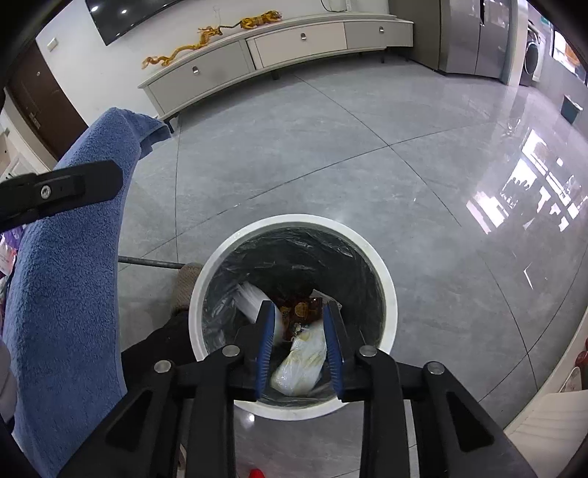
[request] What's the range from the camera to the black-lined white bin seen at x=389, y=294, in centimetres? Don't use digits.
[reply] Twenty-two centimetres.
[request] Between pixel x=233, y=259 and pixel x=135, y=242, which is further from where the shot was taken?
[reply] Pixel x=135, y=242.
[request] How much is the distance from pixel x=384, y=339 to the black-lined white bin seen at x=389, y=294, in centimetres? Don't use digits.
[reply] Five centimetres.
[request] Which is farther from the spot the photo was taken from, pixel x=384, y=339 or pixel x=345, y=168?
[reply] Pixel x=345, y=168.
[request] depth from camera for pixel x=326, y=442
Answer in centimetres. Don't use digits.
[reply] Thirty-four centimetres.
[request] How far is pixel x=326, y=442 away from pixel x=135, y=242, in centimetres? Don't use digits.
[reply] Eighty-nine centimetres.
